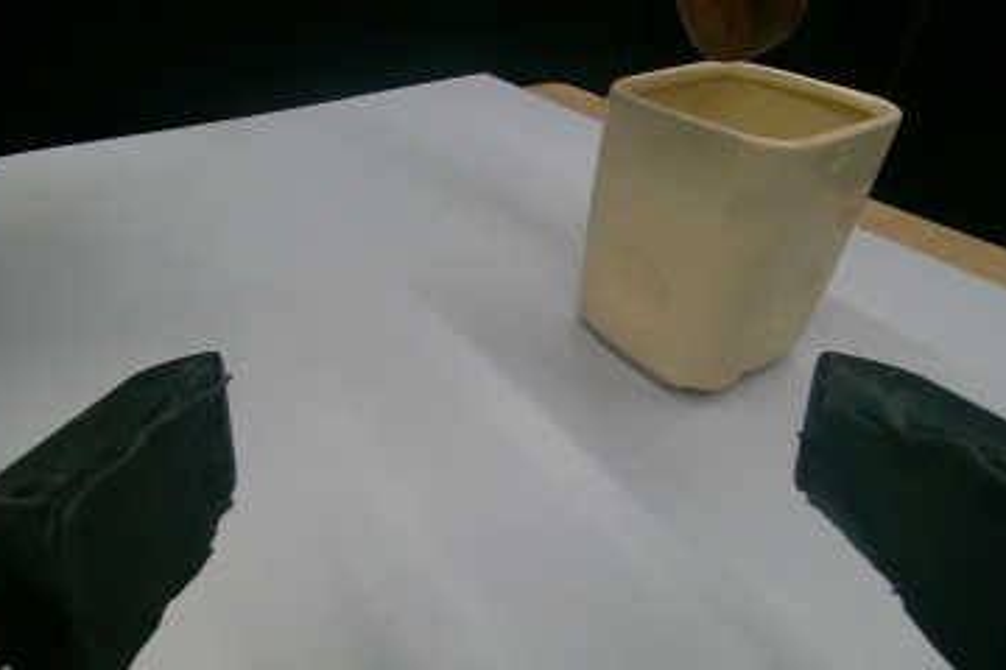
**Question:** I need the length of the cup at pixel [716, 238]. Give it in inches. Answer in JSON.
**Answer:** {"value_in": 5.3}

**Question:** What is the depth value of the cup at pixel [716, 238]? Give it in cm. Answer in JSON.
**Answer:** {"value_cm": 20.3}

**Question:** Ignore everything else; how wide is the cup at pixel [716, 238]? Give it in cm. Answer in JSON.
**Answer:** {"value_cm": 9.6}

